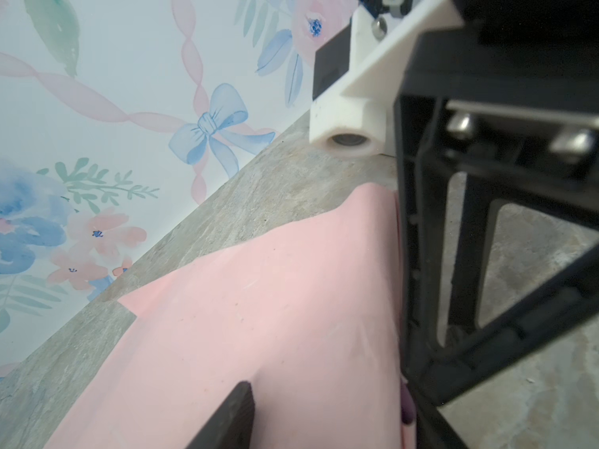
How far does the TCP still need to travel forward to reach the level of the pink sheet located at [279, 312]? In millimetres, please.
23 mm more.

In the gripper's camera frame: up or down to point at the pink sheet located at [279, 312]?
Head up to aim at the pink sheet located at [279, 312].

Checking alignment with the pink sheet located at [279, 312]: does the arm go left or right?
Hmm, left.

